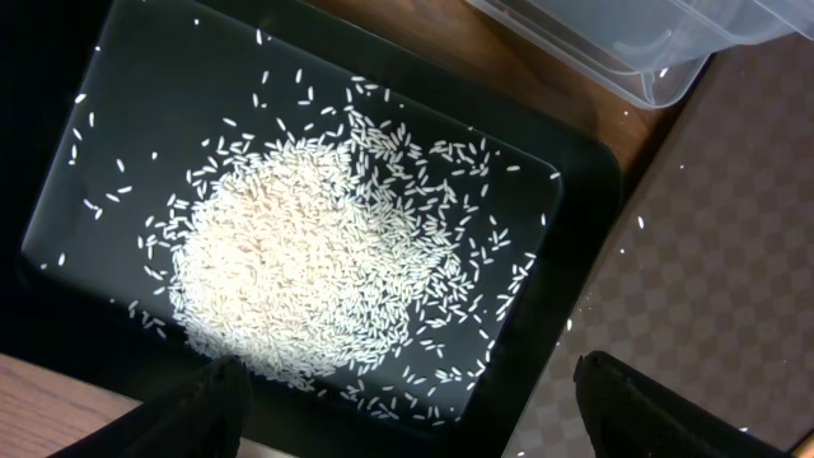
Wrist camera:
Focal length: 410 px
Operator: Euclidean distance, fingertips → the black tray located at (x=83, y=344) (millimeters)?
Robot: 189 millimeters
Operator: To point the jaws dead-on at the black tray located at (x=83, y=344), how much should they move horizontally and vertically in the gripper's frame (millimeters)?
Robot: 158 millimeters left and 64 millimeters down
